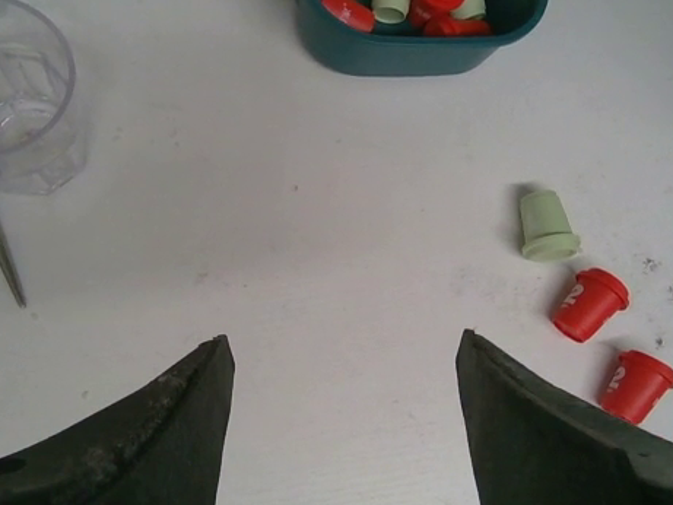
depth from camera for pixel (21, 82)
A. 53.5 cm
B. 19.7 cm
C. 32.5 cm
C
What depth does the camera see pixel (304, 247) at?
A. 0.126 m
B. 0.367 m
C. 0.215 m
B
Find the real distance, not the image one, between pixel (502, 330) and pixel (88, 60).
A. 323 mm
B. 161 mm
A
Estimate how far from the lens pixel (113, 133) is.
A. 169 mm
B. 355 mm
B
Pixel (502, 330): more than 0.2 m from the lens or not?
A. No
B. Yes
B
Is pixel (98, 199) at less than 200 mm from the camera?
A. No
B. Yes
A
